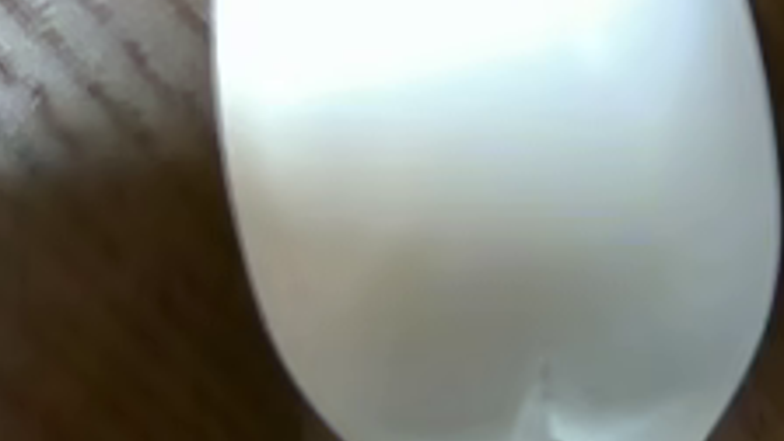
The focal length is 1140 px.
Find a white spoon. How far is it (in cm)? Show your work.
Position in the image: (491, 92)
Edge pixels: (269, 315), (776, 252)
Size in pixels = sqrt((776 - 269)^2 + (315 - 252)^2) = 511 px
Real size ≈ 3.7 cm
Distance from the camera = focal length * real size / size in pixels = 1140 * 3.7 / 511 = 8.3 cm
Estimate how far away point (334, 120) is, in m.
0.078
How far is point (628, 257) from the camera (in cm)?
8.2
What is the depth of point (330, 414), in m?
0.086
